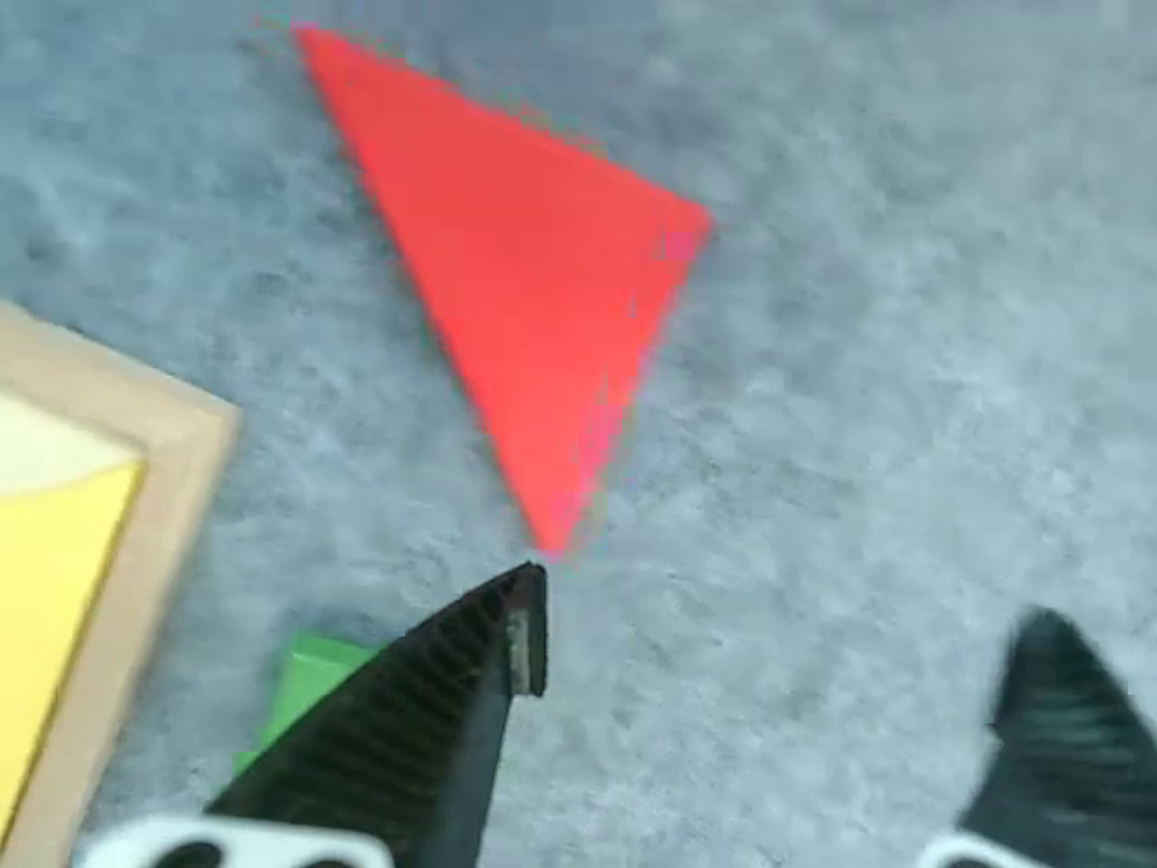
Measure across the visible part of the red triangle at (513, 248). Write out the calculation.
Real size ≈ 4.5 cm
Endpoints: (420, 294), (651, 182)
Size in the image = √((651 − 420)² + (294 − 182)²) = 257 px
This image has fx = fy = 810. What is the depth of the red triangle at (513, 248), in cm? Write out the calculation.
Depth = focal length × real size / size in the image = 810 × 4.5 / 257 = 14.2 cm
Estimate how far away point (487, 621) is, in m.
0.108
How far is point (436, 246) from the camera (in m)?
0.142
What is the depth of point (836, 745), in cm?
17.6
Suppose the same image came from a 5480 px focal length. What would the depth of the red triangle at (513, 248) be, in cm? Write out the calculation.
Depth = focal length × real size / size in the image = 5480 × 4.5 / 257 = 96.0 cm
